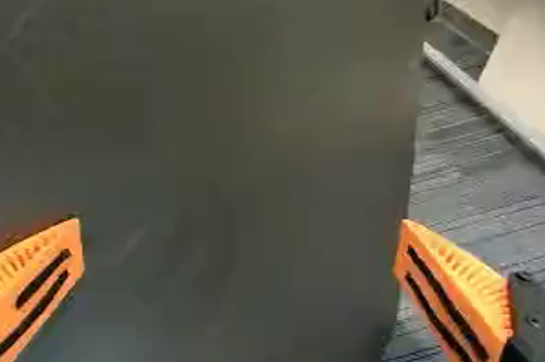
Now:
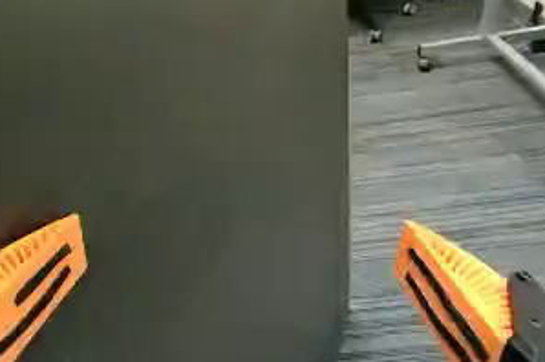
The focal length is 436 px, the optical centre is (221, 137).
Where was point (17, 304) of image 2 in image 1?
on the gripper
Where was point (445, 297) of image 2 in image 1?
on the gripper
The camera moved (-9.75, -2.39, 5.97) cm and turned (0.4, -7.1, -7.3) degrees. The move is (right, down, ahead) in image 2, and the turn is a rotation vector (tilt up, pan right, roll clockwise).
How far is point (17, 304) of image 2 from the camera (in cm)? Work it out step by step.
Same point in image 1: it moves with the camera, so can't triangulate
Depth ≈ 14.5 cm
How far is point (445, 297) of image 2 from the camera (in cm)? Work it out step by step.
Same point in image 1: it moves with the camera, so can't triangulate
Depth ≈ 14.3 cm
